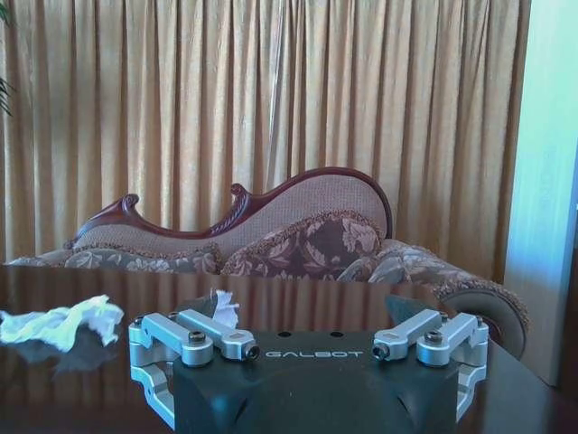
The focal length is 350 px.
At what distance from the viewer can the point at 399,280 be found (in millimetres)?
968

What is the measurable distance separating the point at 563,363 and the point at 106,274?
6.144 ft

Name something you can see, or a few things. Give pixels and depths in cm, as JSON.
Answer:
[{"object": "paper wad", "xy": [58, 323], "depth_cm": 39.3}]

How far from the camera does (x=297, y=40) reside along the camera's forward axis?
227.1 cm

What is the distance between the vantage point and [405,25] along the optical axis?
2268mm

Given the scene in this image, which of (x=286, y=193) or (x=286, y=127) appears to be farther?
(x=286, y=127)

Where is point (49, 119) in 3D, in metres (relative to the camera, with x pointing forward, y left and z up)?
(2.300, 1.555, 0.654)

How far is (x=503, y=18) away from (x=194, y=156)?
7.223 ft

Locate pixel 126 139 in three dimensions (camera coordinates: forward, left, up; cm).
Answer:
(234.4, 105.8, 53.0)

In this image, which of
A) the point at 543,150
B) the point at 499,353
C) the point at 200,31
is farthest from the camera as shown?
the point at 200,31

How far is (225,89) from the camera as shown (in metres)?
2.27

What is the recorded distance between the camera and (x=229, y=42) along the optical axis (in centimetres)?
225.6

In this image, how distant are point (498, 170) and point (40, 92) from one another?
3063mm

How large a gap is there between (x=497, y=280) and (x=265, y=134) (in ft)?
5.99

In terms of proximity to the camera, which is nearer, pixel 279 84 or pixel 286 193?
pixel 286 193

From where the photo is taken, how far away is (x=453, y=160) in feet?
7.63

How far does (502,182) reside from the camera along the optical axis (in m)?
2.33

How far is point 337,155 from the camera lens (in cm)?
235.9
